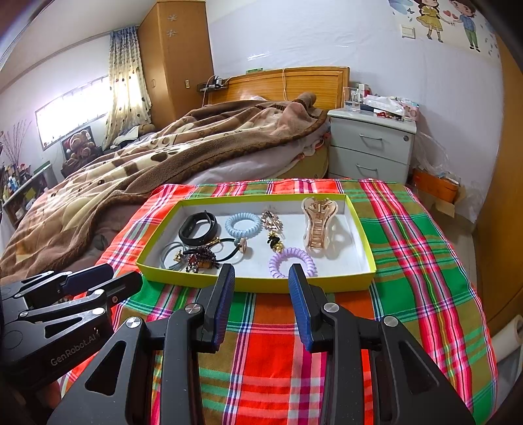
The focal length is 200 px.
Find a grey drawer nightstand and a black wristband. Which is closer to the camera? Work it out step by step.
Grey drawer nightstand: pixel (373, 146), depth ≈ 71.8 cm
Black wristband: pixel (186, 229), depth ≈ 28.9 cm
Compare the depths: 28.9 < 71.8
Closer: black wristband
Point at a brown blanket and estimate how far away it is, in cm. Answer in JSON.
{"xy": [200, 135], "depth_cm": 97.6}
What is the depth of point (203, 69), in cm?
161.3
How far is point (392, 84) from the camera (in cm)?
81.5
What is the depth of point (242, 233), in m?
0.276
